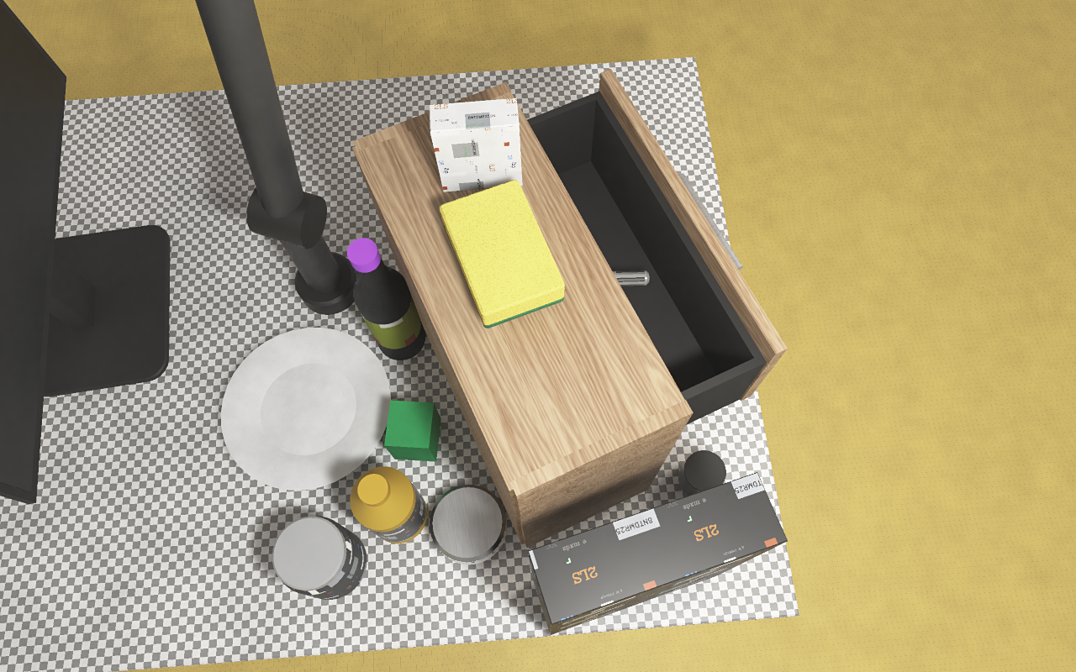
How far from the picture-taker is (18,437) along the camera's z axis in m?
0.803

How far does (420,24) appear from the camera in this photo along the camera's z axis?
78.50 inches

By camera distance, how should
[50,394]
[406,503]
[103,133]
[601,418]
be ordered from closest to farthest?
1. [601,418]
2. [406,503]
3. [50,394]
4. [103,133]

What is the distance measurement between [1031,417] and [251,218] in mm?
1518

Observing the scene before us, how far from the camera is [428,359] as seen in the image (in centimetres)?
99.7

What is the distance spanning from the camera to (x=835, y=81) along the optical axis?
1.914 m

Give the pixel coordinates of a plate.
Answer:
(305, 408)

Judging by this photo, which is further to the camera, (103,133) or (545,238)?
(103,133)

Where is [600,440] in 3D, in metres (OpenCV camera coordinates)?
(0.049, 0.083, 0.636)

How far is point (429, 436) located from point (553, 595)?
0.317 metres

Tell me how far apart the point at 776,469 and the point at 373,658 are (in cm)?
83.4

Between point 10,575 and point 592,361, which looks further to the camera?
point 10,575

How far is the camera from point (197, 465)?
95.1 cm

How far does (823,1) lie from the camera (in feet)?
6.583

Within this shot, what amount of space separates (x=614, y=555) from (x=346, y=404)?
18.04 inches

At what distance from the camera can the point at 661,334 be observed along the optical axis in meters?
0.828

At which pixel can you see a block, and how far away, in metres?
(413,431), 0.896 metres

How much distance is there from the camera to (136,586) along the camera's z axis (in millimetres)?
900

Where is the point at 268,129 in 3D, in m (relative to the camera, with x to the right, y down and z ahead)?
(-0.248, -0.190, 0.741)
